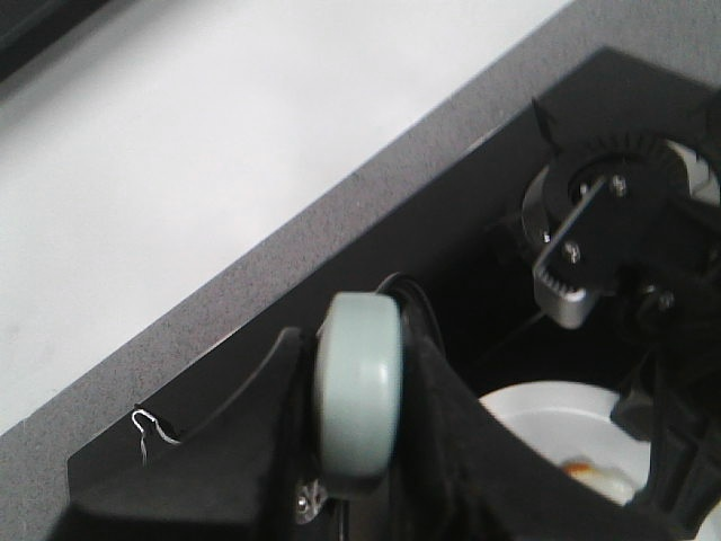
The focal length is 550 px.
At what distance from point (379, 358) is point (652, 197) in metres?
0.180

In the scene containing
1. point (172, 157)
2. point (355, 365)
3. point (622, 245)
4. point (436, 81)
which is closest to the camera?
point (355, 365)

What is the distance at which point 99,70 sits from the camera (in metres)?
0.481

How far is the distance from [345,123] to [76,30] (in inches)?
10.96

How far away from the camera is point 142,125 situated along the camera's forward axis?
1.719 feet

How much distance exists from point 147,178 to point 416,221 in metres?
0.276

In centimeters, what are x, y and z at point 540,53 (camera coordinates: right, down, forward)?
(21.3, -22.9, 66.4)

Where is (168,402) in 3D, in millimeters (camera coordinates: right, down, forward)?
(-198, 161, 570)

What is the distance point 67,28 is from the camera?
407mm

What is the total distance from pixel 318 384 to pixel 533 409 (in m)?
0.270

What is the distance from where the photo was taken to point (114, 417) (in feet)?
1.941

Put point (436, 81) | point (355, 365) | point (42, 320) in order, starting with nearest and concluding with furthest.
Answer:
point (355, 365), point (42, 320), point (436, 81)

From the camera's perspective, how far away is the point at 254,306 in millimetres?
608

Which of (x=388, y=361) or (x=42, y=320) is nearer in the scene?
(x=388, y=361)

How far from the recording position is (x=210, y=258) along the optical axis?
0.649m

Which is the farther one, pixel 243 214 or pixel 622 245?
pixel 243 214

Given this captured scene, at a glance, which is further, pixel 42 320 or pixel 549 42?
pixel 549 42

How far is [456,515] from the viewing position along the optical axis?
6.3 cm

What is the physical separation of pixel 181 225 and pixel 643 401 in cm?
48.3

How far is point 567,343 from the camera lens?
0.419 m

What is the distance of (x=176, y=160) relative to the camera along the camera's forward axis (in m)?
0.559

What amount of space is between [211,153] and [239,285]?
15.6 centimetres

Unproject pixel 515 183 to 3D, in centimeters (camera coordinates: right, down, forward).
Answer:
(15.3, -6.2, 55.2)
